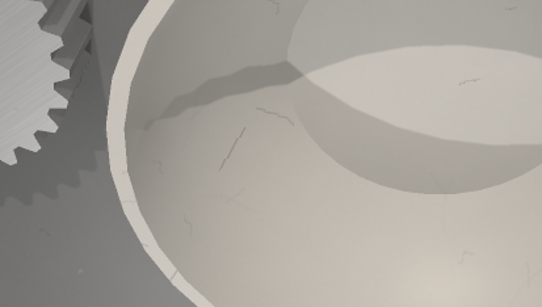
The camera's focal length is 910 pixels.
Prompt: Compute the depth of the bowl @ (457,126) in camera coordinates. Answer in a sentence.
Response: The camera sees the bowl @ (457,126) at a depth of 18.4 centimetres.

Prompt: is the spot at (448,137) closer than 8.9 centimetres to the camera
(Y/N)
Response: N

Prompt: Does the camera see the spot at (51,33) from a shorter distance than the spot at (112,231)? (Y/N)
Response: Y

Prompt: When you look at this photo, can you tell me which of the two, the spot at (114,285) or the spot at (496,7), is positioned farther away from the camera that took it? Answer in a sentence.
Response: Of the two, the spot at (114,285) and the spot at (496,7), the farther is the spot at (114,285).

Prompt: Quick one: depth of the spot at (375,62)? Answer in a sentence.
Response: The depth of the spot at (375,62) is 17.6 centimetres.

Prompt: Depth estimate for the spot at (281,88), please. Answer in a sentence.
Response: From the lens, the spot at (281,88) is about 18.2 centimetres away.

